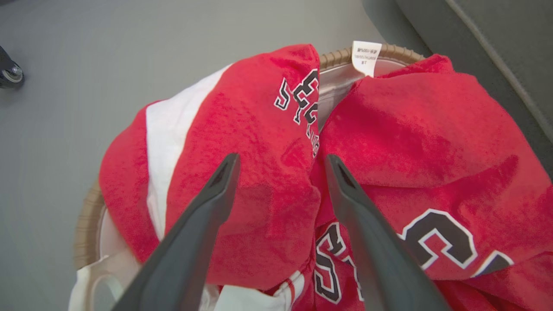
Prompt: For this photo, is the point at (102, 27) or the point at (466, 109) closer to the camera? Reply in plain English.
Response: I'd say the point at (466, 109).

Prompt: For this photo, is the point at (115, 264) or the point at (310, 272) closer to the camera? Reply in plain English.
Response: I'd say the point at (115, 264).

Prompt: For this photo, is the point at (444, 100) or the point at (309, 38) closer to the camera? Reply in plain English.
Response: I'd say the point at (444, 100).

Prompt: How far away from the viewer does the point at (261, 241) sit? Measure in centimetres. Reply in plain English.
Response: Roughly 13.4 cm.

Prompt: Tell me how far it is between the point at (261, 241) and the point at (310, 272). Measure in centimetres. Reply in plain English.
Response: The distance is about 5.5 cm.

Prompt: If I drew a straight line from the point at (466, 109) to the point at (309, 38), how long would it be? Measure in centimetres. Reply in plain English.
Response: Approximately 26.5 cm.

